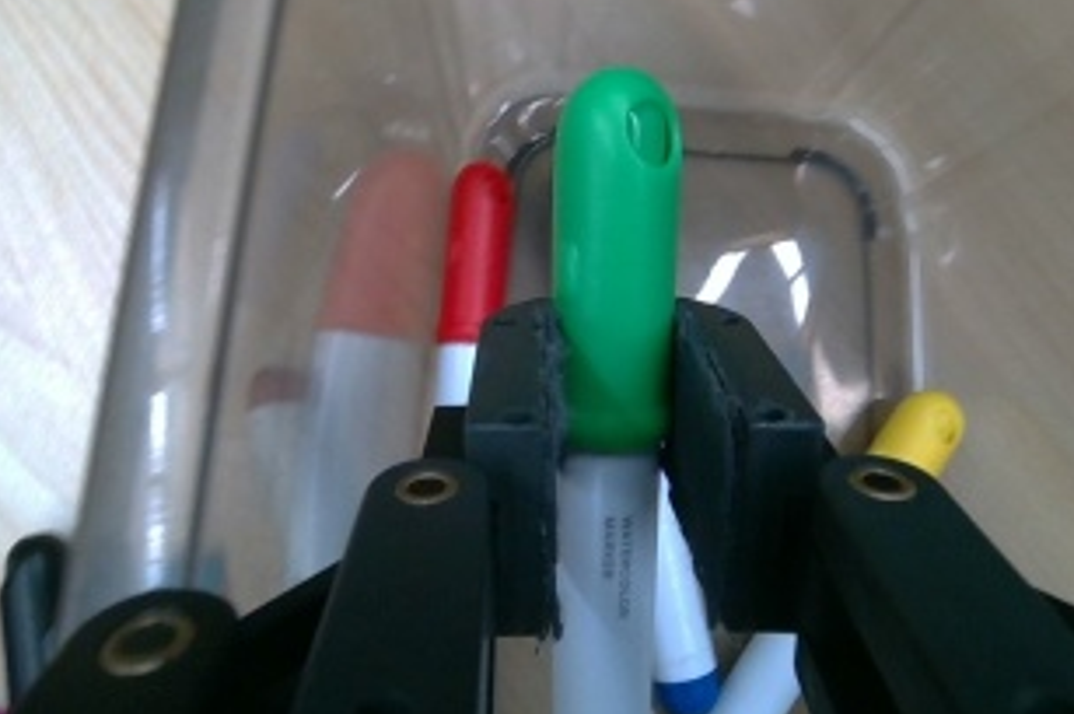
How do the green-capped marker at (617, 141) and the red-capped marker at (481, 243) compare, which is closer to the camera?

the green-capped marker

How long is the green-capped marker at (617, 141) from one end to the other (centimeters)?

around 5 cm

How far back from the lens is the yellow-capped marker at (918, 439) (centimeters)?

around 18 cm

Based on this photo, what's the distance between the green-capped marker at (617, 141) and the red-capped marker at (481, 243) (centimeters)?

around 9 cm

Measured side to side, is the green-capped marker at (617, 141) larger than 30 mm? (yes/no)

no

